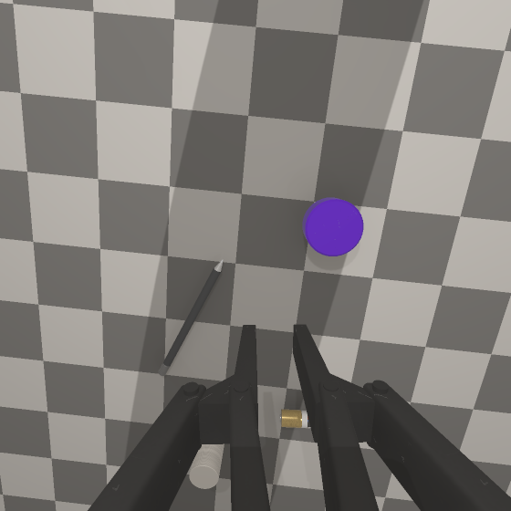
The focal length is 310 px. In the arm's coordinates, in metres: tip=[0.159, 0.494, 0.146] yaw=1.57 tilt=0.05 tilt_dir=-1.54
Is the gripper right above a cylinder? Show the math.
Cylinder: pixel (332, 226)
Where the gripper would land: (271, 267)
Gap right in the image ≈ 0.043 m
Gap up in the image ≈ 0.037 m
Image right, in the arm's axes = (cos(yaw), sin(yaw)) = (cos(1.57), sin(1.57)) = (0.001, 1.000)
Image up, in the arm's axes = (-sin(yaw), cos(yaw)) = (-1.000, 0.001)
Move = gap right * image right + gap up * image up = 0.043 * (0.001, 1.000) + 0.037 * (-1.000, 0.001) = (-0.037, 0.043) m
Target = tip + move = (0.159, 0.494) + (-0.037, 0.043) = (0.122, 0.537) m
Length of the move = sqrt((-0.037)^2 + 0.043^2) = 0.057 m
Lined up (within 0.02 m)? 0.057 >= 0.02, so no
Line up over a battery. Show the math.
Battery: pixel (294, 419)
Where the gripper would land: (271, 267)
Gap right in the image ≈ 0.021 m
Gap up in the image ≈ -0.135 m
Image right, in the arm's axes = (cos(yaw), sin(yaw)) = (cos(1.57), sin(1.57)) = (0.001, 1.000)
Image up, in the arm's axes = (-sin(yaw), cos(yaw)) = (-1.000, 0.001)
Move = gap right * image right + gap up * image up = 0.021 * (0.001, 1.000) + (-0.135) * (-1.000, 0.001) = (0.135, 0.021) m
Target = tip + move = (0.159, 0.494) + (0.135, 0.021) = (0.294, 0.515) m
Length of the move = sqrt(0.135^2 + 0.021^2) = 0.137 m
Lined up before moving (within 0.02 m)? 0.137 >= 0.02, so no
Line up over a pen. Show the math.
Pen: pixel (191, 318)
Where the gripper would land: (271, 267)
Gap right in the image ≈ -0.067 m
Gap up in the image ≈ -0.043 m
Image right, in the arm's axes = (cos(yaw), sin(yaw)) = (cos(1.57), sin(1.57)) = (0.001, 1.000)
Image up, in the arm's axes = (-sin(yaw), cos(yaw)) = (-1.000, 0.001)
Move = gap right * image right + gap up * image up = -0.067 * (0.001, 1.000) + (-0.043) * (-1.000, 0.001) = (0.043, -0.067) m
Target = tip + move = (0.159, 0.494) + (0.043, -0.067) = (0.202, 0.427) m
Length of the move = sqrt(0.043^2 + (-0.067)^2) = 0.080 m
Lined up before moving (within 0.02 m)? 0.080 >= 0.02, so no
